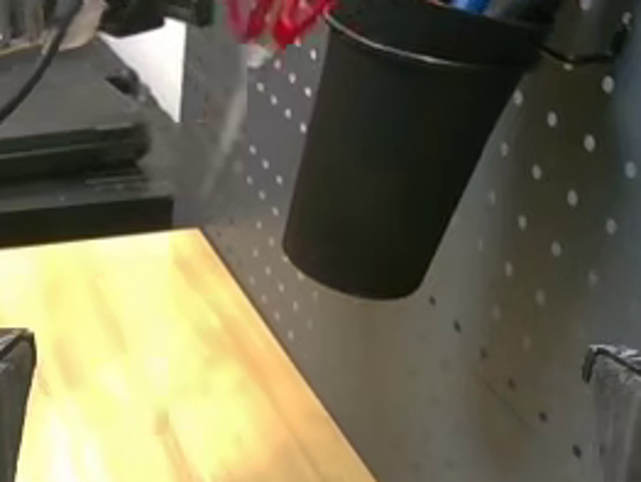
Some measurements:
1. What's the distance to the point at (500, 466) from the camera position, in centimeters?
I'd say 47.2 cm.
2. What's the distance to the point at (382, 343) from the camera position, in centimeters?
I'd say 56.6 cm.
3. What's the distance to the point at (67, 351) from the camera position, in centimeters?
I'd say 65.5 cm.
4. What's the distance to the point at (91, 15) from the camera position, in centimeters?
I'd say 43.1 cm.
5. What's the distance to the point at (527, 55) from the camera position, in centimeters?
I'd say 34.7 cm.
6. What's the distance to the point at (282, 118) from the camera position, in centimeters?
I'd say 65.9 cm.
